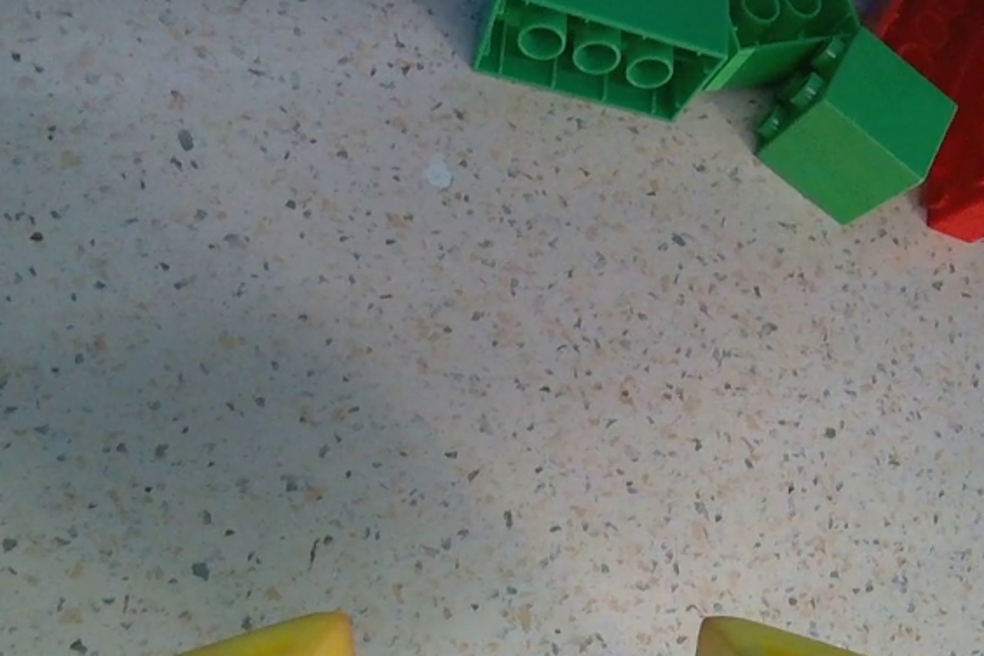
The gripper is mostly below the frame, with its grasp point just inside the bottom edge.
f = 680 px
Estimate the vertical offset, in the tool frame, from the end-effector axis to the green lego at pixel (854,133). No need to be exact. up 5 cm
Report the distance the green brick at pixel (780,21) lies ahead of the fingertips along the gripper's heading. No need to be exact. about 17 cm
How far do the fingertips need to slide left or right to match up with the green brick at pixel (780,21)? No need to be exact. right 8 cm
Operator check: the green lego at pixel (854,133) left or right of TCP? right
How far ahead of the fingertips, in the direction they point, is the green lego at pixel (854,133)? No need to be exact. about 14 cm
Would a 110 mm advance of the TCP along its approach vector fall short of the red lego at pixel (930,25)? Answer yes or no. yes
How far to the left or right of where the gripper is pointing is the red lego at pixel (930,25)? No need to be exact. right 13 cm
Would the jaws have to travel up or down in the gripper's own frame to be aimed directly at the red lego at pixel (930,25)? up
